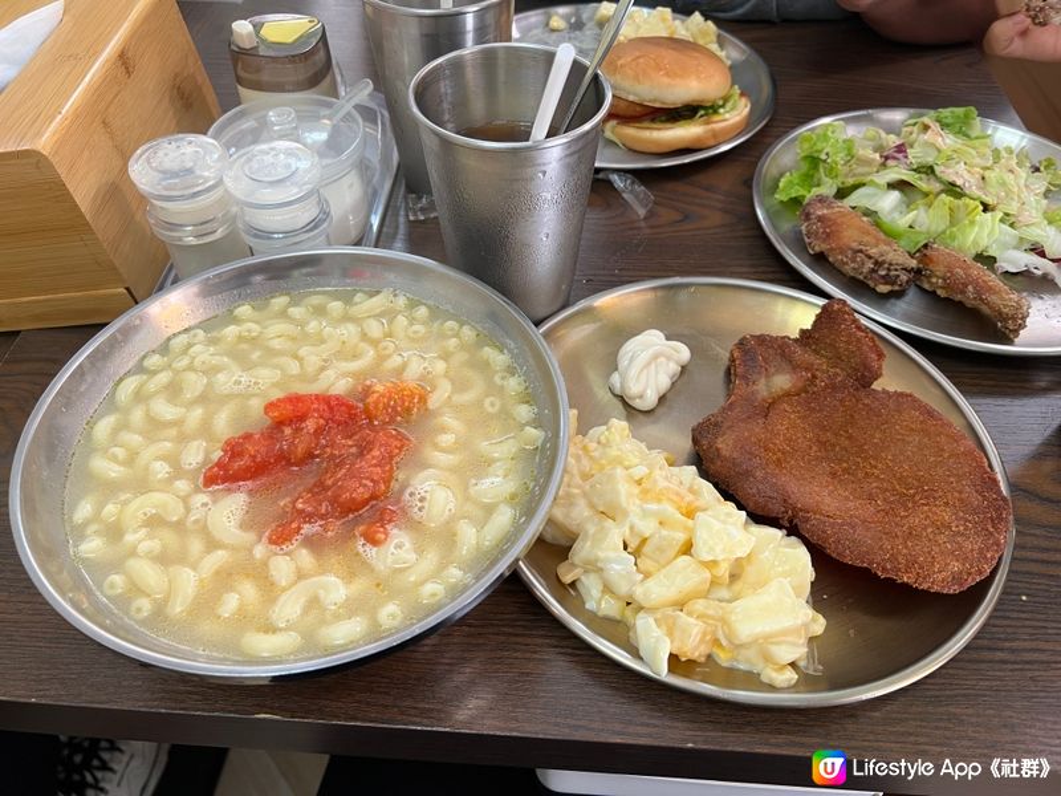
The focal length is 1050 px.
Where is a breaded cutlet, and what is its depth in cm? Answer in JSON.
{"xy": [854, 459], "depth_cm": 43.8}
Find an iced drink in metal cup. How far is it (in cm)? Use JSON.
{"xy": [509, 171], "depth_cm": 43.4}
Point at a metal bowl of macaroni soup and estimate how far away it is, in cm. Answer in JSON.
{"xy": [308, 495], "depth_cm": 40.0}
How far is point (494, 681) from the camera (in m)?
0.38
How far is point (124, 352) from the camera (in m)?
0.43
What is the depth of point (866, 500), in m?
0.42
